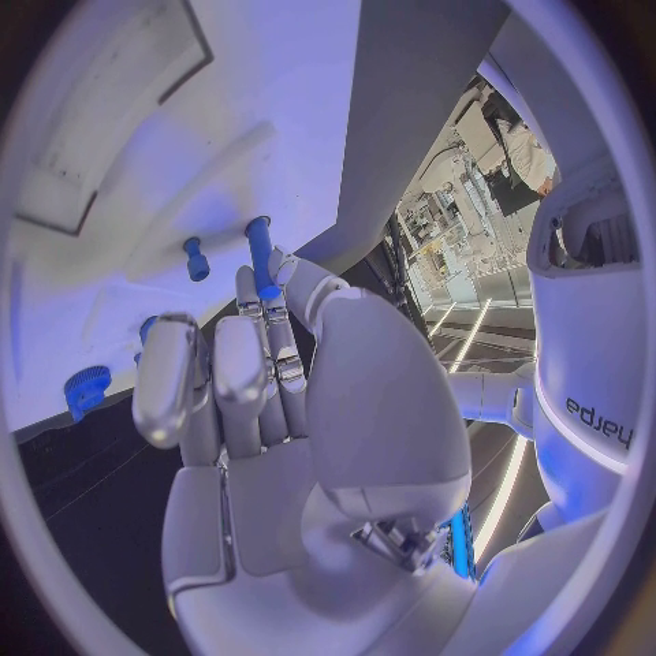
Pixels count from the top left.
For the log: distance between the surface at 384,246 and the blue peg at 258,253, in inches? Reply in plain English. The segment joining the surface at 384,246 and the blue peg at 258,253 has a length of 27.7 in.
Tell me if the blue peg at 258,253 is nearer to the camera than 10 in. yep
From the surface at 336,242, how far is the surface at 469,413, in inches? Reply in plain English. The estimated distance from the surface at 469,413 to the surface at 336,242 is 16.3 in.
